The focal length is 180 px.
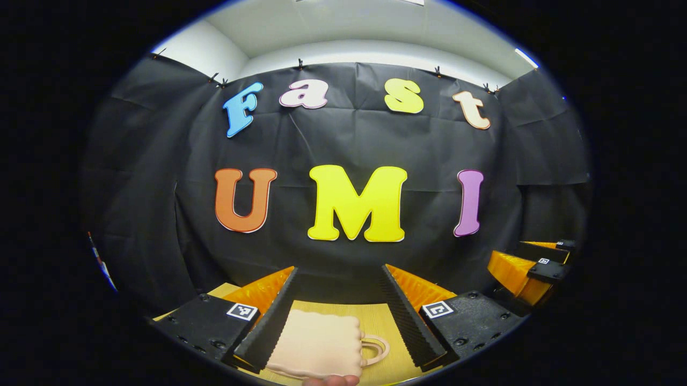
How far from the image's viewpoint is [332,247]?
534mm

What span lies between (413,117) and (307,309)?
3.079 feet

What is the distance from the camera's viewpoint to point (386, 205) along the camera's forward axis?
53.6 centimetres

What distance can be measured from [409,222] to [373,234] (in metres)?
0.13

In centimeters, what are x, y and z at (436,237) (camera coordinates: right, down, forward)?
(33.0, 17.3, 52.0)

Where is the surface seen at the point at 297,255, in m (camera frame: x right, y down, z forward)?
(-0.155, 0.237, 0.535)

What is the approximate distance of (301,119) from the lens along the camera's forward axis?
1.916 feet

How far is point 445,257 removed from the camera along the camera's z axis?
51.2cm

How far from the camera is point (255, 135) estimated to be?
0.59 m

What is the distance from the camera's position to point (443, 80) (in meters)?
0.59

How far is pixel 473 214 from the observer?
0.51 metres

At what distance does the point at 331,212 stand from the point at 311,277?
28.1cm

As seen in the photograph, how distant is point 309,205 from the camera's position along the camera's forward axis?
1.809 ft

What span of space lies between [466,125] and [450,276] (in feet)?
2.44

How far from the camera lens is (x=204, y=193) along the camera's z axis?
0.56 metres

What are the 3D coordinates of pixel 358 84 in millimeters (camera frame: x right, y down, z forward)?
(68, -541, 586)

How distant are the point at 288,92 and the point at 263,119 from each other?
0.18m

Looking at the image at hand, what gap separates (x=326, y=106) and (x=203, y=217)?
0.74 metres
